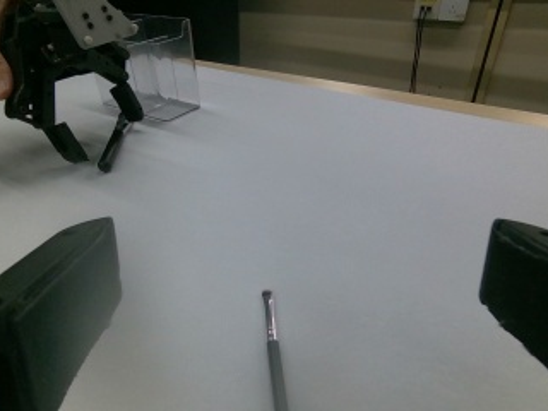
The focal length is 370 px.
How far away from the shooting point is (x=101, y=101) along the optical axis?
48.6 centimetres

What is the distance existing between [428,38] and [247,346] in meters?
1.457

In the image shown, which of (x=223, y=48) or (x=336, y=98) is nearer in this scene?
(x=336, y=98)

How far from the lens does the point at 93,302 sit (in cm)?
7.4

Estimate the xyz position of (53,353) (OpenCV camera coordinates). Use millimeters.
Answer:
(-37, 25, 62)

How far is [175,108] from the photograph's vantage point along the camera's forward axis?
0.428m

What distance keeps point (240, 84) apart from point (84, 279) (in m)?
0.489

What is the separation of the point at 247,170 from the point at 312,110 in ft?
0.499

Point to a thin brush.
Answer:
[274, 343]

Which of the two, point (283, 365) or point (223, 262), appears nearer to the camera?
point (283, 365)

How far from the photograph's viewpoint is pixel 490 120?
39.7 cm

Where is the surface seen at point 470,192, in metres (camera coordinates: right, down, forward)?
(0.149, -0.010, 0.287)

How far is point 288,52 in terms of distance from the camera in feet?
5.350

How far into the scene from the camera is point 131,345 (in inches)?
7.35

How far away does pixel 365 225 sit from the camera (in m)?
0.259

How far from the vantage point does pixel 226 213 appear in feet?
0.904

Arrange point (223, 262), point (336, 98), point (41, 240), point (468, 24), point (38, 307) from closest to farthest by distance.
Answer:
1. point (38, 307)
2. point (223, 262)
3. point (41, 240)
4. point (336, 98)
5. point (468, 24)

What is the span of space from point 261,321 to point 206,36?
1261mm
